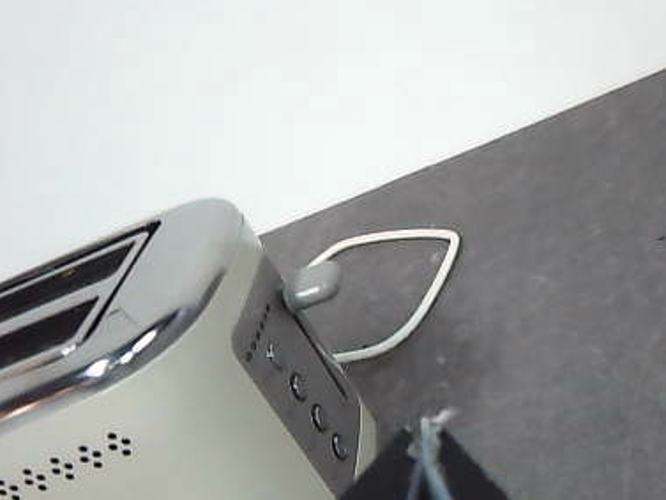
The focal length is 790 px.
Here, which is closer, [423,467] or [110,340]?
[423,467]

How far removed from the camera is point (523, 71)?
76.2cm

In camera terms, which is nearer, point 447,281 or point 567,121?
point 447,281

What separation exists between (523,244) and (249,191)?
0.359 m

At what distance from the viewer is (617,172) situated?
2.036 ft

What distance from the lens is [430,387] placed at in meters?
0.505

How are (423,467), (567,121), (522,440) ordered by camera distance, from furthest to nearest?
(567,121)
(522,440)
(423,467)

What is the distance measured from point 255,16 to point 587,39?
31.1 cm

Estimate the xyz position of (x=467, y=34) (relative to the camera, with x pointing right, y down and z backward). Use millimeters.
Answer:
(126, -203, -751)

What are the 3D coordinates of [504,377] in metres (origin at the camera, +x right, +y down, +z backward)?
(0.104, 0.078, -0.476)

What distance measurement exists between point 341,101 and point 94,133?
9.99 inches

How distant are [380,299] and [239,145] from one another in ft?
0.931

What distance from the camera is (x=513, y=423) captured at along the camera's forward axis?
43.9 centimetres

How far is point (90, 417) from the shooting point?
0.319 m

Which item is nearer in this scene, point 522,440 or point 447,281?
point 522,440

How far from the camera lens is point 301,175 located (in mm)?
850

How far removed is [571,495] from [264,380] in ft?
0.528

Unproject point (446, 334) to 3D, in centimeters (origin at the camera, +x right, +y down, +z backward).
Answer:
(7.8, 5.9, -54.7)

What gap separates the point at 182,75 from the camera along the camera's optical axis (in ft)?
2.652

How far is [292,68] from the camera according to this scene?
2.591 feet

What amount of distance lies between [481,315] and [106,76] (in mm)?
471

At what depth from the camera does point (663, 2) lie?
71.3 centimetres

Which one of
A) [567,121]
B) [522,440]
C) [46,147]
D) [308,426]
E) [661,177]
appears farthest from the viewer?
[46,147]
